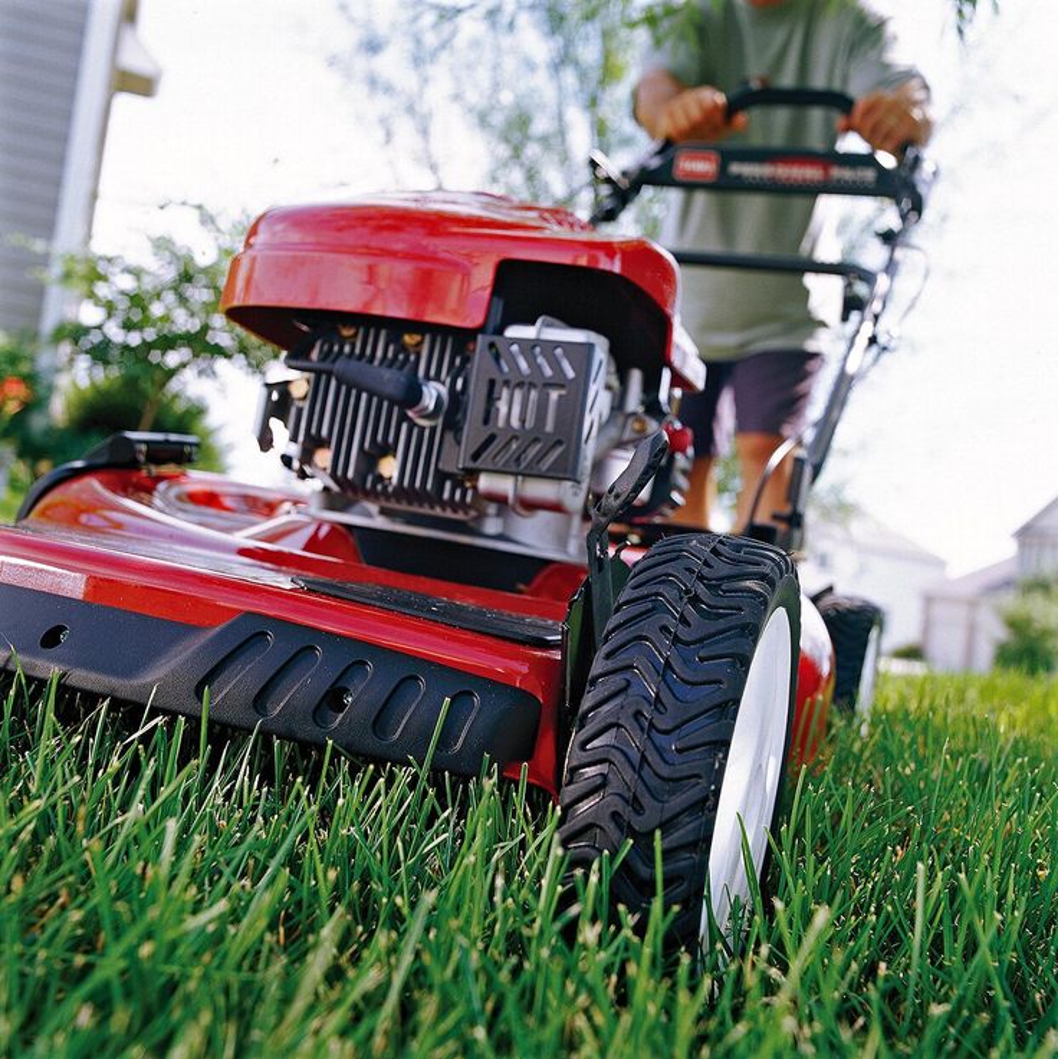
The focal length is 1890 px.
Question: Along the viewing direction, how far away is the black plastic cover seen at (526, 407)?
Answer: 1269 mm

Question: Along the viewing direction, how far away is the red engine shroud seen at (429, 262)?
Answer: 1299 mm

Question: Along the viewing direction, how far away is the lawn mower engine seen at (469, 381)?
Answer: 1284 mm

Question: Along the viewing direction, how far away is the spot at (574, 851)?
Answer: 999 mm

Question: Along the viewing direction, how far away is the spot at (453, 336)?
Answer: 1329 mm

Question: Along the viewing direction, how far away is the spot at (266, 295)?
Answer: 1342 mm

